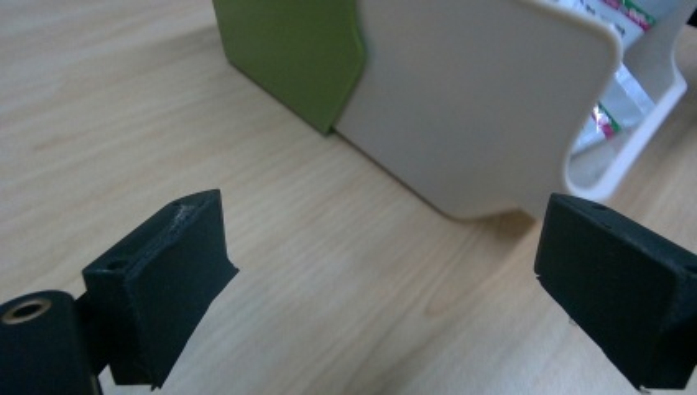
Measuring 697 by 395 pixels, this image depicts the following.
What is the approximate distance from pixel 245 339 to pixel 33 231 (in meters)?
0.126

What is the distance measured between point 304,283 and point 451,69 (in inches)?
4.36

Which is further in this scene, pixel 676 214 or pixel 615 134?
pixel 676 214

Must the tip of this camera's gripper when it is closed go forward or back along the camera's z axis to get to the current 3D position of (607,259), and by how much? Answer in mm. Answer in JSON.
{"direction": "back", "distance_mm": 49}

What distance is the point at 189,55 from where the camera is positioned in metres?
0.286

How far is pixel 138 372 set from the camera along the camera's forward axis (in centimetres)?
6.4

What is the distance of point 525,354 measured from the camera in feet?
0.488

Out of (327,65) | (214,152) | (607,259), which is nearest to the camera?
(607,259)

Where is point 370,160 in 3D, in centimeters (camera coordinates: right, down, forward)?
(1.3, -2.3, 21.8)

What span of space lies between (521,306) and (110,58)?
0.332 m

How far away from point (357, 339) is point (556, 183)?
0.325 feet

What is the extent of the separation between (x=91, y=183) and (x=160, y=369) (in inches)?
6.91

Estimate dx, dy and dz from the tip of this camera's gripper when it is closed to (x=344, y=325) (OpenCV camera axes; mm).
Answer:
(-11, 47, 41)

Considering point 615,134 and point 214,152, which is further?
point 214,152

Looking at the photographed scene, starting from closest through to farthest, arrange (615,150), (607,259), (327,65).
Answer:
1. (607,259)
2. (615,150)
3. (327,65)

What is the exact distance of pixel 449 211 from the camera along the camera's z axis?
0.186 m

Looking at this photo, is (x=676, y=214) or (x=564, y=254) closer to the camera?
(x=564, y=254)

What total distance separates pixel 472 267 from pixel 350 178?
0.082m

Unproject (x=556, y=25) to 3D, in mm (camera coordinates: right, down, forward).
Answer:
(59, -49, 100)

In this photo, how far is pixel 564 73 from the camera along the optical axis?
4.16 inches

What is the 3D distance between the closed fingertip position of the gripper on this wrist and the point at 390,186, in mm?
94

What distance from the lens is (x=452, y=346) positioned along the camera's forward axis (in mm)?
150

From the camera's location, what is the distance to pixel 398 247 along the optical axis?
180 millimetres

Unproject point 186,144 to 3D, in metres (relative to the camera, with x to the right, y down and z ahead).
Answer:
(-0.101, -0.033, 0.221)

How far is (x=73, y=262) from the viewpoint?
0.167m

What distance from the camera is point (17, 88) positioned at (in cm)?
25.0

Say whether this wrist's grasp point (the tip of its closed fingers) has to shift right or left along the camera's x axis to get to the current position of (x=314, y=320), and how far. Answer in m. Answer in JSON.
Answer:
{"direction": "left", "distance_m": 0.024}
